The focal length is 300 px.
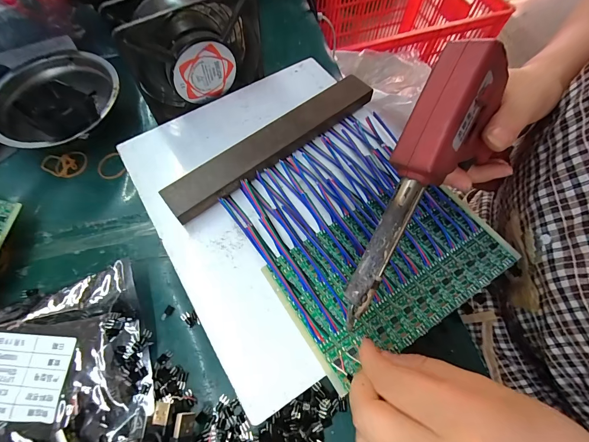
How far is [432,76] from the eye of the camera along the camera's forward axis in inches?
7.10

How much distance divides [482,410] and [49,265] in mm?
322

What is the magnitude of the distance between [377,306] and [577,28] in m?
0.296

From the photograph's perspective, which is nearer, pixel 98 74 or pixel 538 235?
pixel 538 235

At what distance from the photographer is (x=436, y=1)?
4.389 ft

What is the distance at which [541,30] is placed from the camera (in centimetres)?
163.7

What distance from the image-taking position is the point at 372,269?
184 millimetres

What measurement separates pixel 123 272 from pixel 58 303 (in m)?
0.049

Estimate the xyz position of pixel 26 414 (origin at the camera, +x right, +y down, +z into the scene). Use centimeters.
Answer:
(-16.9, 12.2, 18.3)

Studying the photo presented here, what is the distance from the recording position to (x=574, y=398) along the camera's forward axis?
0.686 feet

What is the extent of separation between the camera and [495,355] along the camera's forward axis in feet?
0.942

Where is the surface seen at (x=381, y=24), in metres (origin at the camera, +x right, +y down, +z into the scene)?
(0.410, -0.943, 1.466)

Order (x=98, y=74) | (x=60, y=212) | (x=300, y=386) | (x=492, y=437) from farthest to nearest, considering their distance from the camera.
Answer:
(x=98, y=74)
(x=60, y=212)
(x=300, y=386)
(x=492, y=437)

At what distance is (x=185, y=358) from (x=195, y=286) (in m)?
0.059

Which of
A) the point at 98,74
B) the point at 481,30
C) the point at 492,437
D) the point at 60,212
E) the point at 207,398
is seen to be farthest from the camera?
the point at 481,30

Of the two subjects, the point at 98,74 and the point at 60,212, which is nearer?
the point at 60,212

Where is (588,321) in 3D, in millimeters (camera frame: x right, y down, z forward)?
(163, 56, 180)

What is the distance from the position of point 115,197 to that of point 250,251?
0.158m

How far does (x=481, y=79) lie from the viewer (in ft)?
0.555

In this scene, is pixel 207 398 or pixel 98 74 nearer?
pixel 207 398

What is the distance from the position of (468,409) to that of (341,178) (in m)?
0.176

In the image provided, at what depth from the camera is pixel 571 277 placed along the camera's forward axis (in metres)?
0.189

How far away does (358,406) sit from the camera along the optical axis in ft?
0.530
